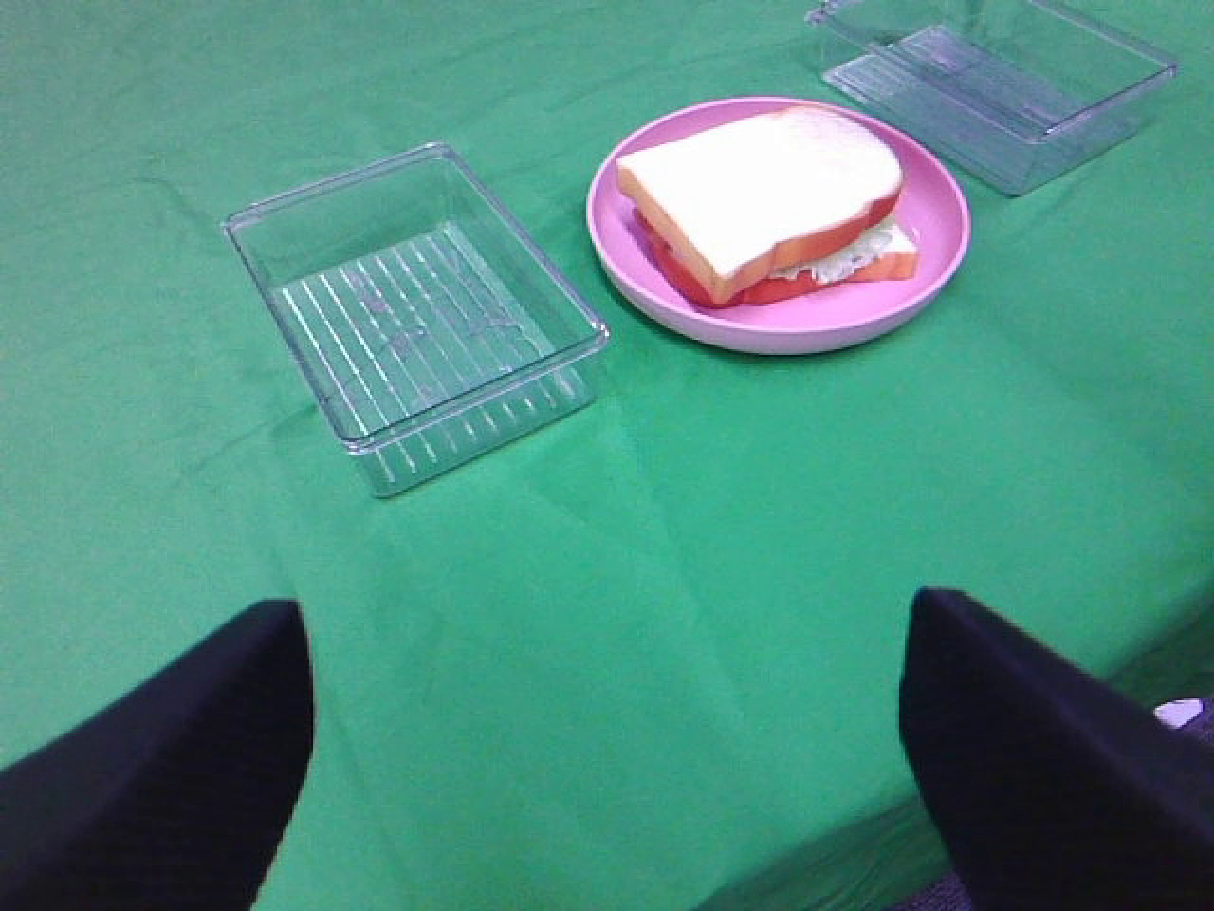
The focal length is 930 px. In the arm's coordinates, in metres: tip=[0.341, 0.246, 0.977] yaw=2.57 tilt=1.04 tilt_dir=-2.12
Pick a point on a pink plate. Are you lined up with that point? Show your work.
Pink plate: pixel (845, 314)
Going straight down, the gripper lands: below the picture
Error right in the picture ≈ 0.126 m
Error up in the picture ≈ 0.306 m
Picture right, in the arm's axes = (cos(yaw), sin(yaw)) = (cos(2.57), sin(2.57)) = (-0.841, 0.541)
Picture up, in the arm's axes = (-sin(yaw), cos(yaw)) = (-0.541, -0.841)
Move = error right × picture right + error up × picture up = 0.126 × (-0.841, 0.541) + 0.306 × (-0.541, -0.841) = (-0.272, -0.189) m
New position = tip + move = (0.341, 0.246) + (-0.272, -0.189) = (0.069, 0.057) m
Length of the move = √((-0.272)² + (-0.189)²) = 0.331 m
Lined up (within 0.02 m)? 0.331 ≥ 0.02, so no
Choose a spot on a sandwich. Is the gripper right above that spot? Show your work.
Sandwich: pixel (765, 207)
Going straight down, the gripper lands: below the picture
Error right in the picture ≈ 0.083 m
Error up in the picture ≈ 0.346 m
Picture right, in the arm's axes = (cos(yaw), sin(yaw)) = (cos(2.57), sin(2.57)) = (-0.841, 0.541)
Picture up, in the arm's axes = (-sin(yaw), cos(yaw)) = (-0.541, -0.841)
Move = error right × picture right + error up × picture up = 0.083 × (-0.841, 0.541) + 0.346 × (-0.541, -0.841) = (-0.257, -0.246) m
New position = tip + move = (0.341, 0.246) + (-0.257, -0.246) = (0.084, 0.000) m
Length of the move = √((-0.257)² + (-0.246)²) = 0.356 m
Lined up (within 0.02 m)? 0.356 ≥ 0.02, so no
